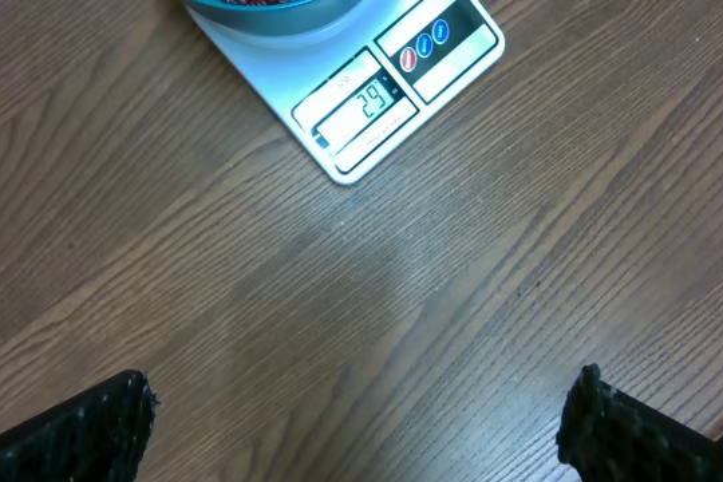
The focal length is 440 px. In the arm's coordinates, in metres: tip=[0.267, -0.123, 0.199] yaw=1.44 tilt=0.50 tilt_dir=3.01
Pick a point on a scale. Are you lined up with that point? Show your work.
Scale: pixel (355, 79)
Going straight down, the gripper lands at: (362, 304)
Error right in the picture ≈ -0.007 m
Error up in the picture ≈ 0.149 m
Picture right, in the arm's axes = (cos(yaw), sin(yaw)) = (cos(1.44), sin(1.44)) = (0.130, 0.991)
Picture up, in the arm's axes = (-sin(yaw), cos(yaw)) = (-0.991, 0.130)
Move = error right · picture right + error up · picture up = -0.007 · (0.130, 0.991) + 0.149 · (-0.991, 0.130) = (-0.149, 0.012) m
New position = tip + move = (0.267, -0.123) + (-0.149, 0.012) = (0.118, -0.111) m
Distance to move = √((-0.149)² + 0.012²) = 0.149 m
Lined up (within 0.02 m)? 0.149 ≥ 0.02, so no
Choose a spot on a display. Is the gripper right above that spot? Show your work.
Display: pixel (372, 99)
Going straight down, the gripper lands at: (362, 304)
Error right in the picture ≈ 0.005 m
Error up in the picture ≈ 0.137 m
Picture right, in the arm's axes = (cos(yaw), sin(yaw)) = (cos(1.44), sin(1.44)) = (0.130, 0.991)
Picture up, in the arm's axes = (-sin(yaw), cos(yaw)) = (-0.991, 0.130)
Move = error right · picture right + error up · picture up = 0.005 · (0.130, 0.991) + 0.137 · (-0.991, 0.130) = (-0.135, 0.023) m
New position = tip + move = (0.267, -0.123) + (-0.135, 0.023) = (0.132, -0.100) m
Distance to move = √((-0.135)² + 0.023²) = 0.137 m
Lined up (within 0.02 m)? 0.137 ≥ 0.02, so no
